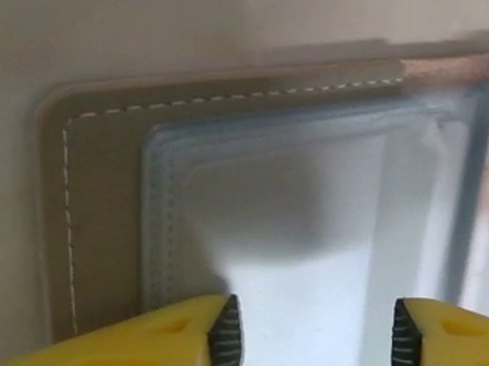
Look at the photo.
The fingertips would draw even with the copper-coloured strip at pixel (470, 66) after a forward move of 3.7 cm.
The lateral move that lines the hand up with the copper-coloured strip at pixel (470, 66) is 3.0 cm to the right.
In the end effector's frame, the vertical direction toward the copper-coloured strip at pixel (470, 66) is up.
